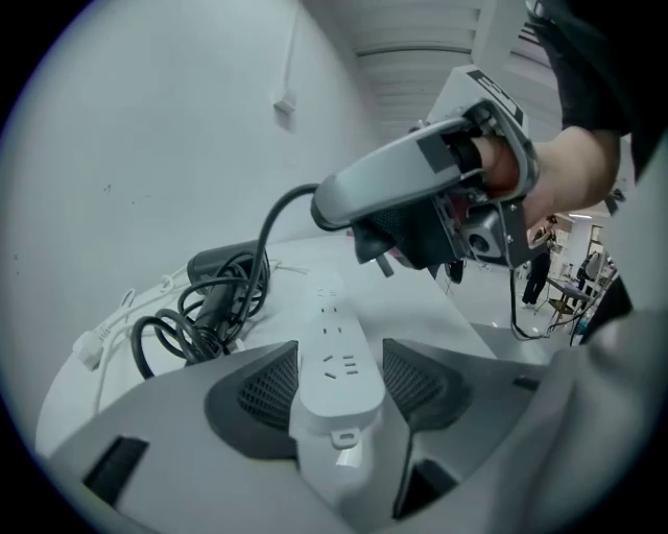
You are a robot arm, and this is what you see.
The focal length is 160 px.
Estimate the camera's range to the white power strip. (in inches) about 4.1 in
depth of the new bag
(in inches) not in frame
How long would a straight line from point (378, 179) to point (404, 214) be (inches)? about 1.8 in
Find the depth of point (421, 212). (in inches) about 4.0 in
